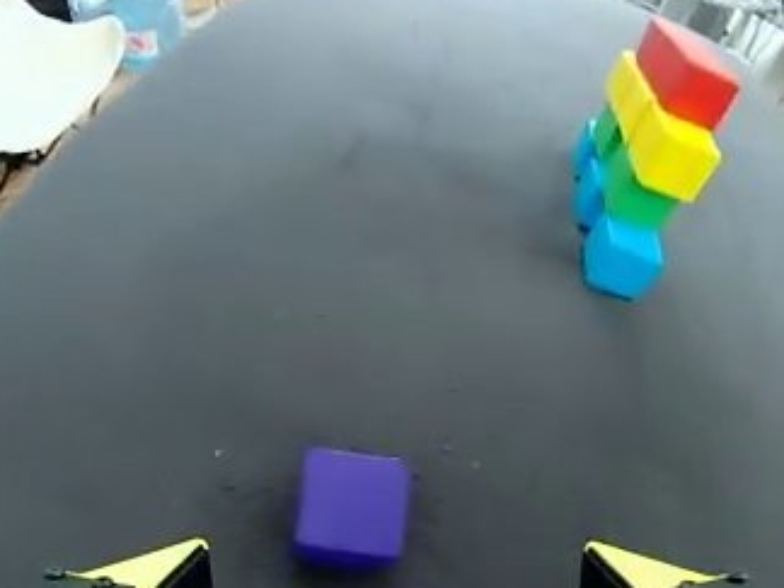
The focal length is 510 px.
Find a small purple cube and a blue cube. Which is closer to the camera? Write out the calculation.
Small purple cube: at (352, 523), depth ≈ 14.2 cm
Blue cube: at (625, 262), depth ≈ 22.6 cm
Comparison: 14.2 < 22.6
Closer: small purple cube
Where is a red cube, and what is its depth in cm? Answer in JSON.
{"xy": [690, 81], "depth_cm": 17.0}
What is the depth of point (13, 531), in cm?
14.5
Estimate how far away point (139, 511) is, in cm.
16.0
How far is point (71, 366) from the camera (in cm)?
18.3
